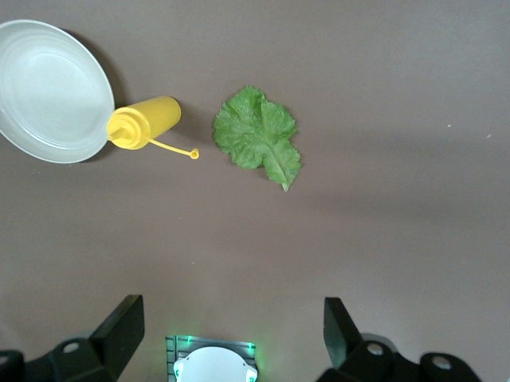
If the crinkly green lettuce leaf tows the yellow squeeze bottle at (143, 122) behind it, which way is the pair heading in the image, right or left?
right

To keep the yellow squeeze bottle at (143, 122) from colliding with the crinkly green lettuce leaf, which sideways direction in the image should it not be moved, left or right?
right

